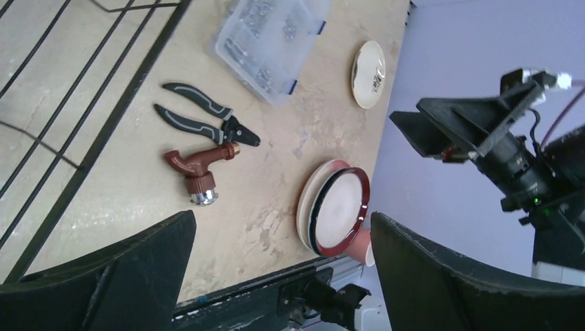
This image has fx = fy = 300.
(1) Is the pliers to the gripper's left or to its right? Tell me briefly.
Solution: Horizontally, the pliers is offset from the gripper to the left.
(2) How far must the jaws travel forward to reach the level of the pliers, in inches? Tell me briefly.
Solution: The remaining forward travel before the fingers are even with the pliers is 10.0 inches.
